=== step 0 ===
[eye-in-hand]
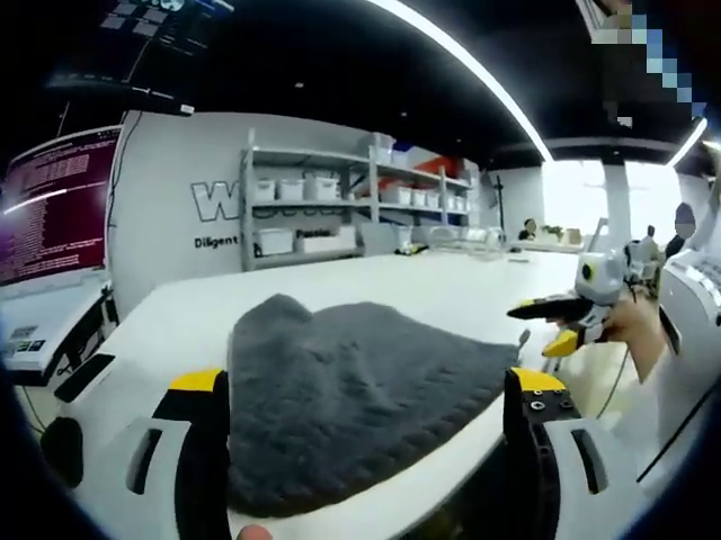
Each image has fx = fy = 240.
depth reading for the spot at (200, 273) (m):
2.26
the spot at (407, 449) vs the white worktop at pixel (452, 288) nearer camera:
spot at (407, 449)
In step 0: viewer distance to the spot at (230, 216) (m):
2.42
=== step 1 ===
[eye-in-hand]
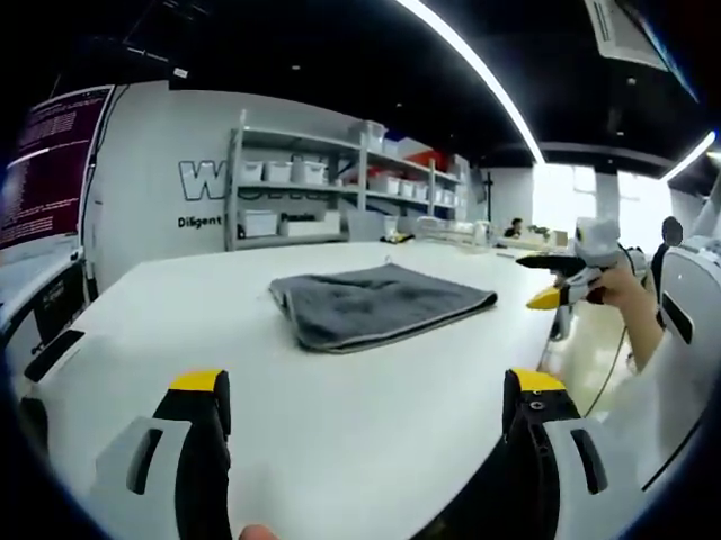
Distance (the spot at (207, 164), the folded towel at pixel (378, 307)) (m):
2.79
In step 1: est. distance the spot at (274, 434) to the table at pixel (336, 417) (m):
0.05
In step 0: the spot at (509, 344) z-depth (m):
0.29
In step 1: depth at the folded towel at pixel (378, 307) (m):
0.37
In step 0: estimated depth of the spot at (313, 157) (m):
2.50
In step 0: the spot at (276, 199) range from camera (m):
2.42
